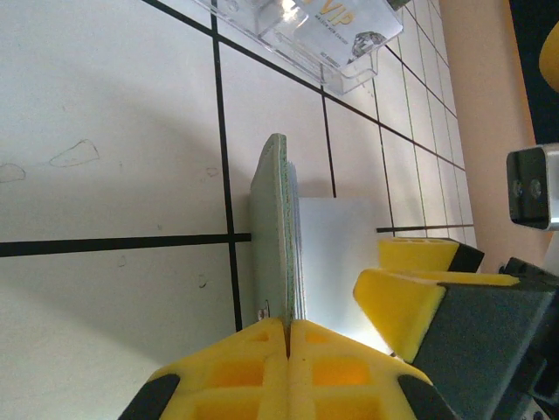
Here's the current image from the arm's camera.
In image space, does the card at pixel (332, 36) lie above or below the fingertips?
above
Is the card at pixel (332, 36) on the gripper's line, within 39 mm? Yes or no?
no
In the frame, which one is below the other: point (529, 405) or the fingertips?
point (529, 405)
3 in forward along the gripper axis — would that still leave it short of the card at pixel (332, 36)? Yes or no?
yes
